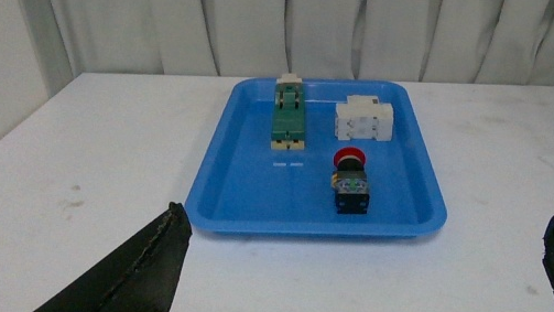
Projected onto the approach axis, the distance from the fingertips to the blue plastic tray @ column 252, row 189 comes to 0.33 metres.
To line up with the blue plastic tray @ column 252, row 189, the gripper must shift left.
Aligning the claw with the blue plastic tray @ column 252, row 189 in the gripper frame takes 0.09 metres to the left and 0.26 metres down.
